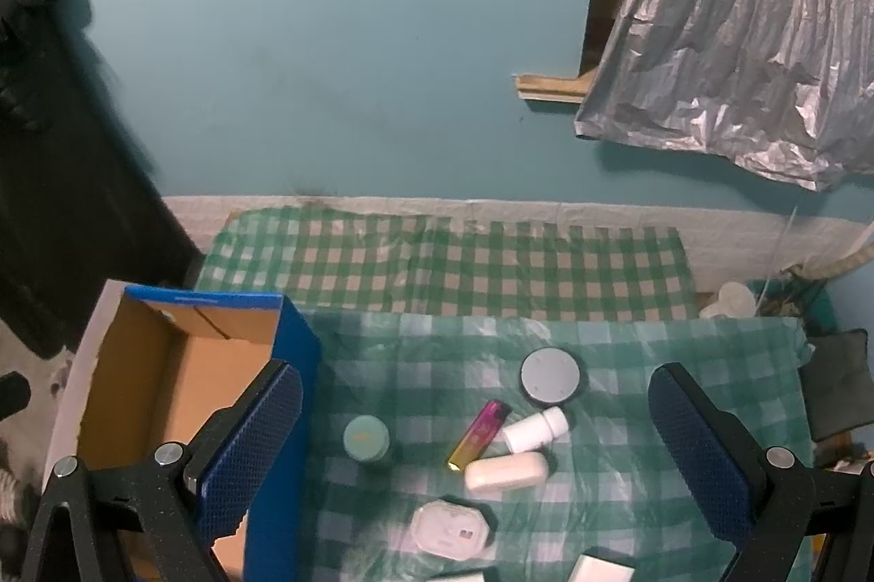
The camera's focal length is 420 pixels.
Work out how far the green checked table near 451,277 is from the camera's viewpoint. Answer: Approximately 86.4cm
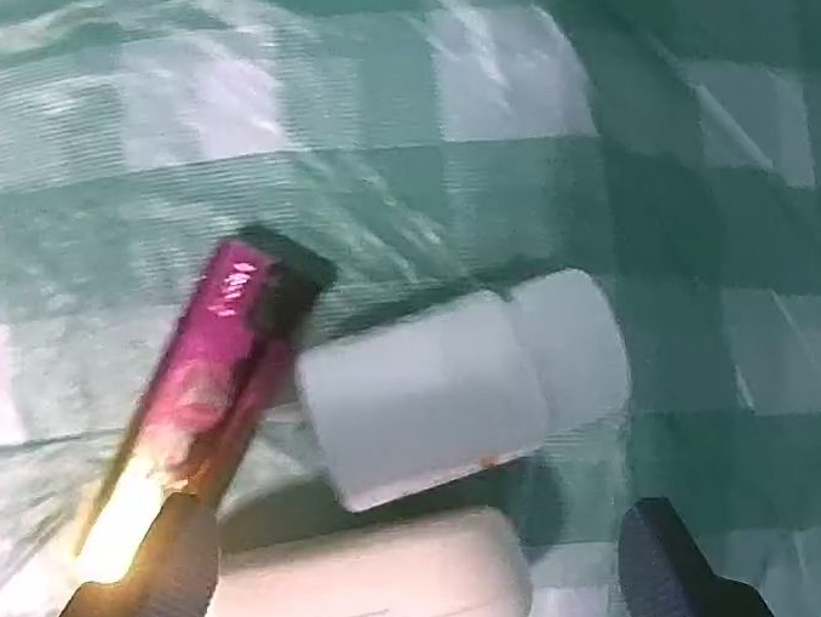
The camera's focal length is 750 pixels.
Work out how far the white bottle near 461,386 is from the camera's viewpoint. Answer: Approximately 12.6cm
